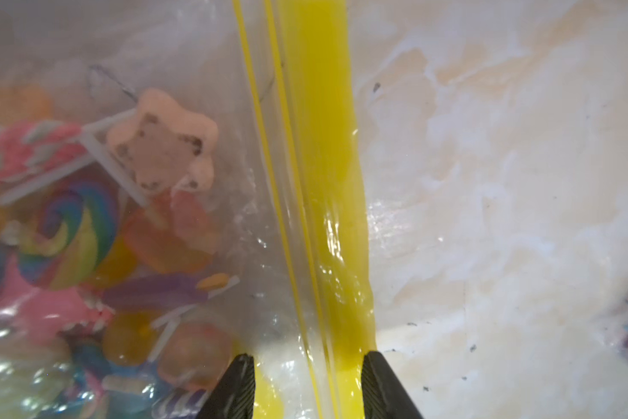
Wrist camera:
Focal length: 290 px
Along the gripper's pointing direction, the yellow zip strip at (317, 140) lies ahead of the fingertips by 20 mm.
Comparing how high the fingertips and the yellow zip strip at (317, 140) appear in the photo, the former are lower.
